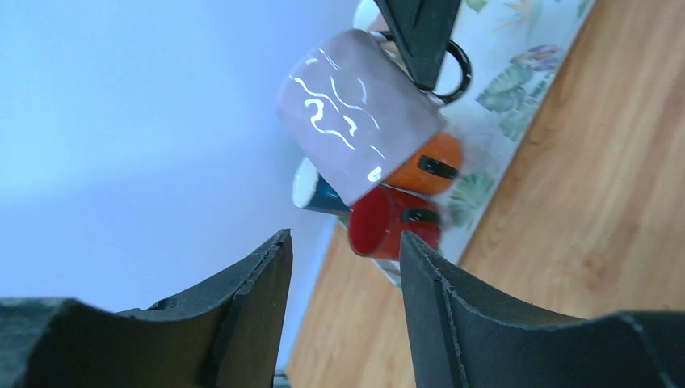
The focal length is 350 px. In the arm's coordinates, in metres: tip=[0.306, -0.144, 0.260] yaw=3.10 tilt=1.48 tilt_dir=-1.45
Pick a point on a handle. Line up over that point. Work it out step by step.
Handle: at (455, 50)
Going straight down, the gripper lands at: (622, 304)
Error right in the image ≈ 0.025 m (as if seen from straight overhead; perspective puts the point's pixel left of the landing spot)
Error up in the image ≈ 0.134 m
Image right, in the arm's axes = (cos(yaw), sin(yaw)) = (cos(3.10), sin(3.10)) = (-0.999, 0.042)
Image up, in the arm's axes = (-sin(yaw), cos(yaw)) = (-0.042, -0.999)
Move = error right × image right + error up × image up = 0.025 × (-0.999, 0.042) + 0.134 × (-0.042, -0.999) = (-0.031, -0.133) m
Target = tip + move = (0.306, -0.144) + (-0.031, -0.133) = (0.275, -0.277) m
Distance to move = √((-0.031)² + (-0.133)²) = 0.137 m
Already lined up (within 0.02 m)? 0.137 ≥ 0.02, so no
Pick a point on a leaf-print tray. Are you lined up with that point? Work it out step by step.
Leaf-print tray: at (514, 35)
Going straight down, the gripper lands at: (622, 304)
Error right in the image ≈ -0.005 m
Error up in the image ≈ 0.304 m
Image right, in the arm's axes = (cos(yaw), sin(yaw)) = (cos(3.10), sin(3.10)) = (-0.999, 0.042)
Image up, in the arm's axes = (-sin(yaw), cos(yaw)) = (-0.042, -0.999)
Move = error right × image right + error up × image up = -0.005 × (-0.999, 0.042) + 0.304 × (-0.042, -0.999) = (-0.008, -0.304) m
Target = tip + move = (0.306, -0.144) + (-0.008, -0.304) = (0.298, -0.448) m
Distance to move = √((-0.008)² + (-0.304)²) = 0.304 m
Lined up (within 0.02 m)? 0.304 ≥ 0.02, so no
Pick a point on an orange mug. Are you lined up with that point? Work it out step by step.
Orange mug: at (426, 174)
Going straight down, the gripper lands at: (622, 304)
Error right in the image ≈ -0.120 m
Error up in the image ≈ 0.157 m
Image right, in the arm's axes = (cos(yaw), sin(yaw)) = (cos(3.10), sin(3.10)) = (-0.999, 0.042)
Image up, in the arm's axes = (-sin(yaw), cos(yaw)) = (-0.042, -0.999)
Move = error right × image right + error up × image up = -0.120 × (-0.999, 0.042) + 0.157 × (-0.042, -0.999) = (0.113, -0.162) m
Target = tip + move = (0.306, -0.144) + (0.113, -0.162) = (0.419, -0.306) m
Distance to move = √(0.113² + (-0.162)²) = 0.198 m
Lined up (within 0.02 m)? 0.198 ≥ 0.02, so no
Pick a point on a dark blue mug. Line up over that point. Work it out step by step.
Dark blue mug: at (315, 196)
Going straight down, the gripper lands at: (622, 304)
Error right in the image ≈ -0.279 m
Error up in the image ≈ 0.184 m
Image right, in the arm's axes = (cos(yaw), sin(yaw)) = (cos(3.10), sin(3.10)) = (-0.999, 0.042)
Image up, in the arm's axes = (-sin(yaw), cos(yaw)) = (-0.042, -0.999)
Move = error right × image right + error up × image up = -0.279 × (-0.999, 0.042) + 0.184 × (-0.042, -0.999) = (0.271, -0.196) m
Target = tip + move = (0.306, -0.144) + (0.271, -0.196) = (0.577, -0.340) m
Distance to move = √(0.271² + (-0.196)²) = 0.334 m
Already lined up (within 0.02 m)? 0.334 ≥ 0.02, so no
